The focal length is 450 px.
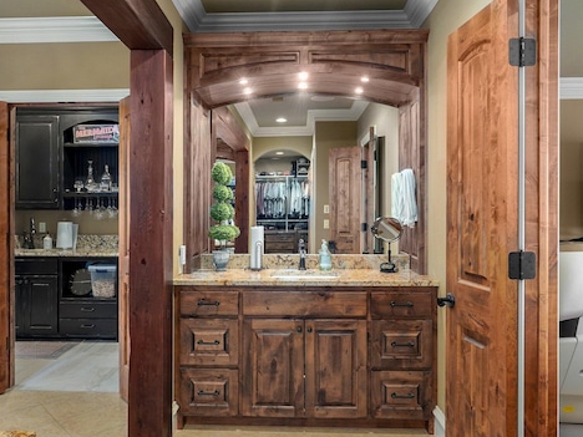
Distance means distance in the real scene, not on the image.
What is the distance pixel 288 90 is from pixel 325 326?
1707mm

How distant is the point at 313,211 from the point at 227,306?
111 centimetres

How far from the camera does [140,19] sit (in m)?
2.11

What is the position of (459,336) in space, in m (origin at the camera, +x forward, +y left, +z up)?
(2.11, -0.78, -0.55)

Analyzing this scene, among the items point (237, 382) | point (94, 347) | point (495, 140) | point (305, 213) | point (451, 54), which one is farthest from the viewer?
point (94, 347)

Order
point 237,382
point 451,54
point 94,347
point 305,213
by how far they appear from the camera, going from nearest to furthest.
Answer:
point 451,54
point 237,382
point 305,213
point 94,347

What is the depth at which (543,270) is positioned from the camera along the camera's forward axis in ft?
5.66

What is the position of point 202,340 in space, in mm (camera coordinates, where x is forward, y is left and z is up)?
(2781, 556, -758)

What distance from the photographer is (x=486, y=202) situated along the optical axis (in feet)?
6.04

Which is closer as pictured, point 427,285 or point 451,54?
point 451,54

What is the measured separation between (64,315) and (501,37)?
4.53 metres

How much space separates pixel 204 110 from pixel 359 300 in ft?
5.93

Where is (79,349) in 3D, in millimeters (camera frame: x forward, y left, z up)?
(4329, 2075, -1275)

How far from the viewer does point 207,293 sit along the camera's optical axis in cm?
278

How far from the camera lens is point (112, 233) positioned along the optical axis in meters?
4.81

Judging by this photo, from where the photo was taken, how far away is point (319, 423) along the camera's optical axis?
9.35ft

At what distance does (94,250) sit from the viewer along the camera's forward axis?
4.60m

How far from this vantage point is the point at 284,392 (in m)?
2.78

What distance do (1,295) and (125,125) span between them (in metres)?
1.56

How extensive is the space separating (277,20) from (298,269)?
1.80m

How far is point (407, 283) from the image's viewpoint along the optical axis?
2777 mm

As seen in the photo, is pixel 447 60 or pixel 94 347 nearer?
pixel 447 60

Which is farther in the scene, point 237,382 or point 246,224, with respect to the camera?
point 246,224
